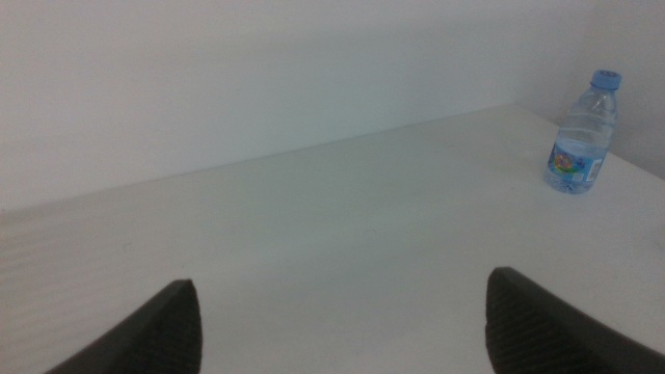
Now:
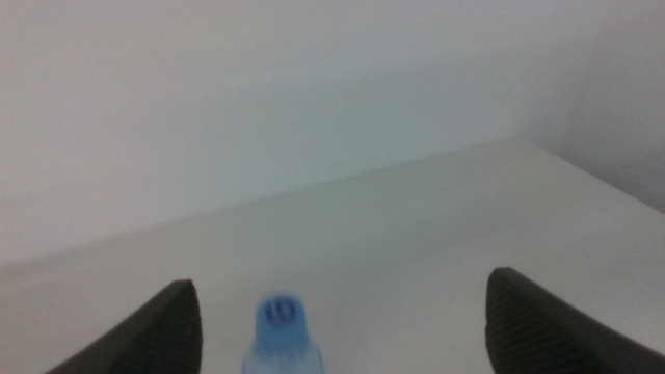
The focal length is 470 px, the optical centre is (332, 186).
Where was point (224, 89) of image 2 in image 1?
[220, 43]
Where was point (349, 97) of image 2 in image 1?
[344, 57]
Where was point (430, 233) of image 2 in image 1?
[422, 192]
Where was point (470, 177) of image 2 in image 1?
[462, 142]
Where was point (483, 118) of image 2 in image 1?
[477, 86]
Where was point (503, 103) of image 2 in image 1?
[496, 70]
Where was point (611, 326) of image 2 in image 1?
[596, 276]
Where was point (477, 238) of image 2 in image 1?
[468, 198]
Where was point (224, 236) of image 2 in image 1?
[219, 193]
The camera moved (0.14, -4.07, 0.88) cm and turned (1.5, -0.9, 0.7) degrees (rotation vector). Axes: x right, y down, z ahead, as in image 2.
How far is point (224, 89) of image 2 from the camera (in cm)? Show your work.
Same point in image 1: (220, 43)
Lens distortion: small
Corrected for the turn = (220, 43) rotated by (-1.5, 0.9, -0.7) degrees = (227, 58)
Shift in y = 58 − 89 = -31 px
Pixels from centre = 58 − 186 = -128 px
Depth = (focal length × move down − pixels from centre × move ahead) ÷ shift = (470 × (-4.07) − (-128) × 0.88) ÷ (-31) = (-1912.9 − (-112.64)) ÷ (-31) = -1800.26 ÷ (-31) = 58.1 cm
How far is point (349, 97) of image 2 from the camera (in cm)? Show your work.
Same point in image 1: (344, 57)
Lens distortion: small
Corrected for the turn = (344, 57) rotated by (-1.5, 0.9, -0.7) degrees = (350, 70)
Shift in y = 70 − 97 = -27 px
Pixels from centre = 70 − 186 = -116 px
Depth = (focal length × move down − pixels from centre × move ahead) ÷ shift = (470 × (-4.07) − (-116) × 0.88) ÷ (-27) = (-1912.9 − (-102.08)) ÷ (-27) = -1810.82 ÷ (-27) = 67.1 cm
